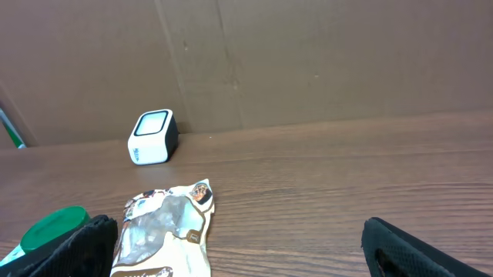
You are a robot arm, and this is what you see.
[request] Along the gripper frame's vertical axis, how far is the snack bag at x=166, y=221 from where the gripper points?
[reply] down: 17.6 cm
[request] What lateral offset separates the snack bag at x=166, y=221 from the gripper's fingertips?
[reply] left: 10.8 cm
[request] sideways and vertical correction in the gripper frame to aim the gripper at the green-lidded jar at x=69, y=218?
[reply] left: 20.8 cm, then down: 13.8 cm
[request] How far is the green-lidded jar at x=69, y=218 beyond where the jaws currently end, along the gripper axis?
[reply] 15.4 cm
